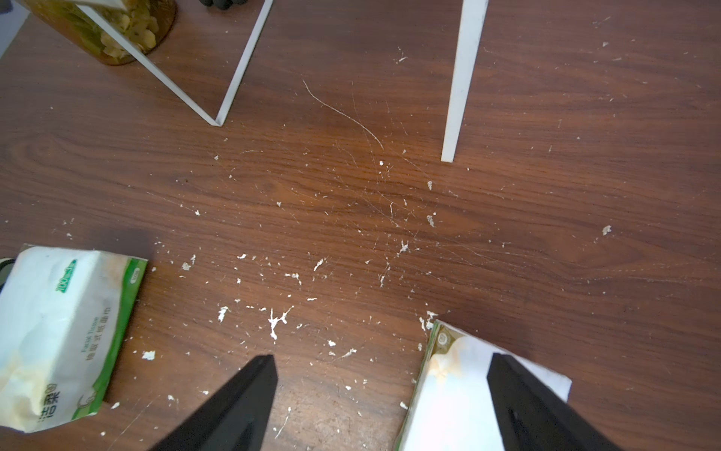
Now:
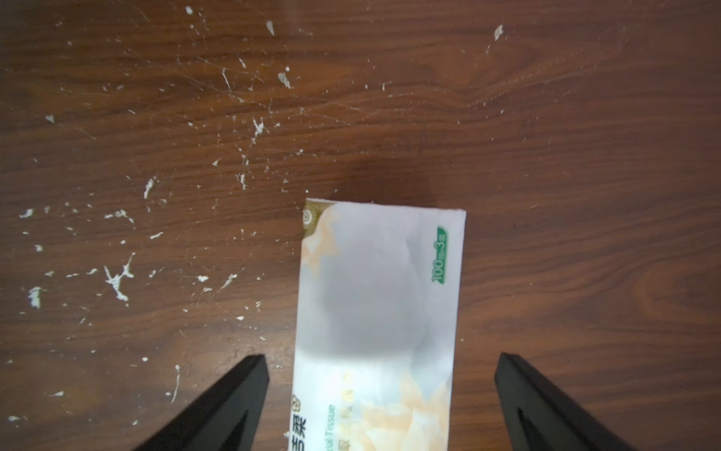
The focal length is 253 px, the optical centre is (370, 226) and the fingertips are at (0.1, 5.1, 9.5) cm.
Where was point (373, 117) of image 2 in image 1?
[491, 264]
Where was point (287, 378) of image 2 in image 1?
out of view
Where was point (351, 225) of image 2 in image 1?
[477, 358]
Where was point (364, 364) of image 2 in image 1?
out of view
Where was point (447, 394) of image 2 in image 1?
out of view
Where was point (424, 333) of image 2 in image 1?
out of view
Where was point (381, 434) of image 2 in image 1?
out of view
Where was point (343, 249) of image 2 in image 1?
[466, 375]
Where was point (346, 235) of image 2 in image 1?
[471, 365]
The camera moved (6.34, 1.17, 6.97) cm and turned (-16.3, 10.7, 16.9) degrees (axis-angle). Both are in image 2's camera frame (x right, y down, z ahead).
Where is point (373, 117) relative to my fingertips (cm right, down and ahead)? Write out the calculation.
Match in image 1: (491, 264)
Lens distortion: small
Corrected for the turn = (491, 264) rotated by (16.3, -10.7, -16.9) degrees = (434, 164)
Disparity in x = 434 - 373 = 61 px
Pixels from centre = 434 - 370 = 64 px
Depth = (focal length * move right - pixels from centre * move ahead) / disparity = (253 * 6.34 - 64 * 6.97) / 61 = (1604.02 - 446.08) / 61 = 1157.94 / 61 = 19.0 cm
Right of the camera ≈ 0.2 cm
Down from the camera ≈ -7.6 cm
From the fingertips = (right, down, depth) - fingertips = (0.2, -7.6, 19.0) - (0.1, 5.1, 9.5) = (0.1, -12.7, 9.5) cm
Between the fingers? no
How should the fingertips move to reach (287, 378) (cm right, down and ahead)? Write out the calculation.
Match in image 1: out of view, so can't triangulate
Depth ≈ 18.9 cm
Right of the camera ≈ -6.3 cm
Down from the camera ≈ 10.6 cm
From the fingertips = (right, down, depth) - fingertips = (-6.3, 10.6, 18.9) - (0.1, 5.1, 9.5) = (-6.4, 5.5, 9.4) cm
Between the fingers? no
